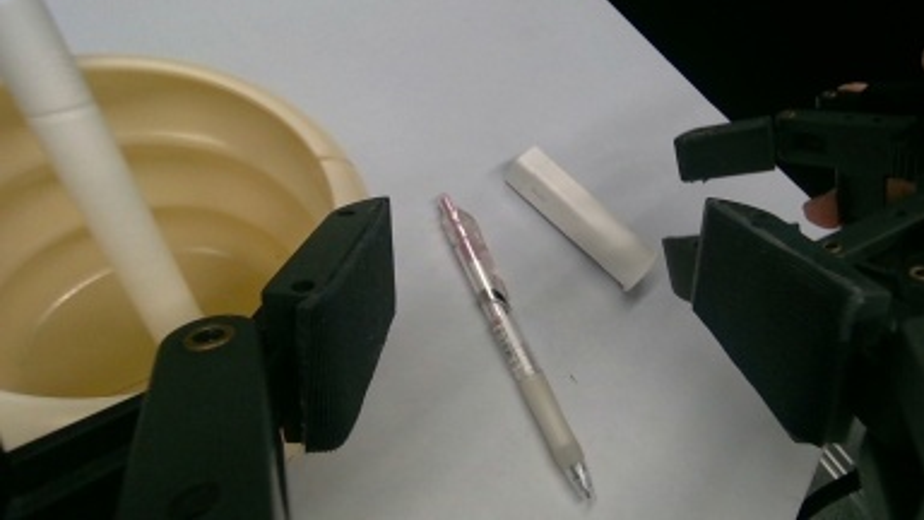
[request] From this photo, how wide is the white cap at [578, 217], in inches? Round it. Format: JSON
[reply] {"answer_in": 1}
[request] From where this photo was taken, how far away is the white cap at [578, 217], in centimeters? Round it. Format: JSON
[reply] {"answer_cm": 27}
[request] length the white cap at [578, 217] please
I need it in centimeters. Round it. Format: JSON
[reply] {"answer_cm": 9}
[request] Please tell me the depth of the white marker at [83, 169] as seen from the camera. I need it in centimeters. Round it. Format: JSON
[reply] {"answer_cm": 11}
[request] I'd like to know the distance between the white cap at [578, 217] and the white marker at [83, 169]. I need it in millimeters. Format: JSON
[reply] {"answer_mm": 202}
